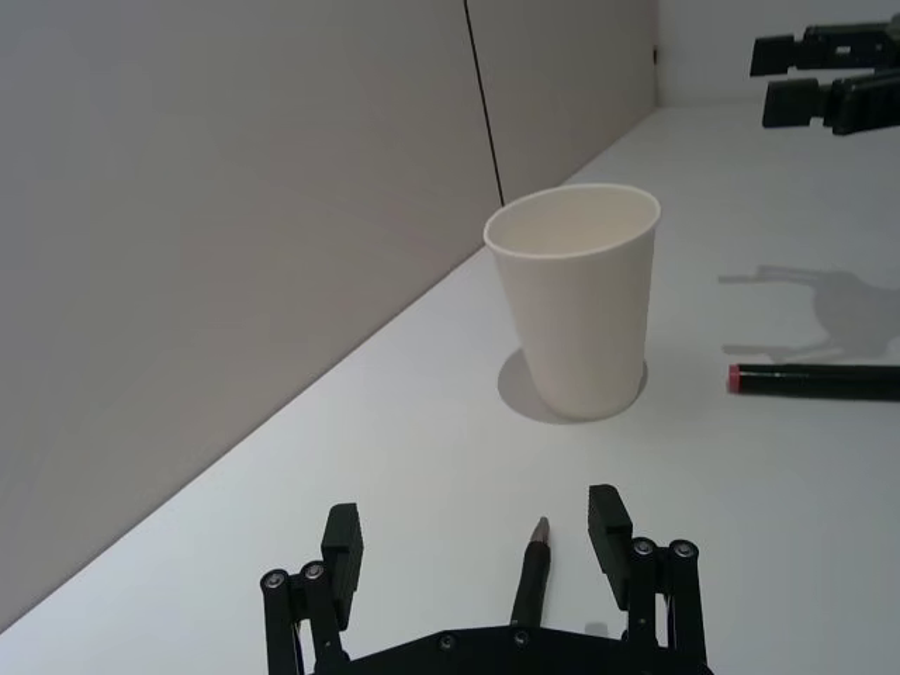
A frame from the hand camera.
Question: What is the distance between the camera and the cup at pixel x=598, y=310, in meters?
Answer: Around 0.271 meters.

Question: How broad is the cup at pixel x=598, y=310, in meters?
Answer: Around 0.072 meters.

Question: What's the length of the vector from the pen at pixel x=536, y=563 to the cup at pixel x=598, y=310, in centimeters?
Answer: Around 12.0 centimeters.

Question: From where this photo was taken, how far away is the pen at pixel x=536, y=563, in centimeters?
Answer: Around 24.0 centimeters.

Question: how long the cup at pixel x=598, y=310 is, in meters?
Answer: Around 0.131 meters.

